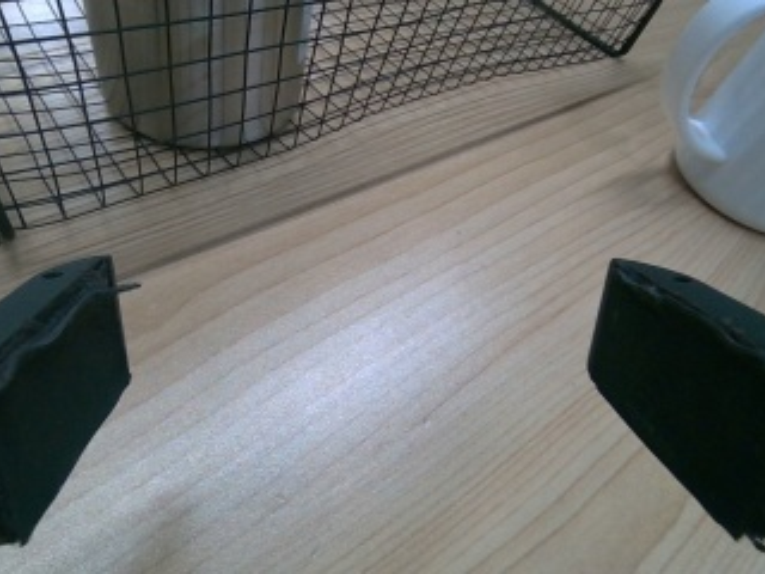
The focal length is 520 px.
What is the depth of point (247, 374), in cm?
16.0
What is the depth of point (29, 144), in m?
0.20
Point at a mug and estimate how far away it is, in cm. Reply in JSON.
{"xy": [199, 58], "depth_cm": 17.8}
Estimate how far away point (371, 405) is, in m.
0.16
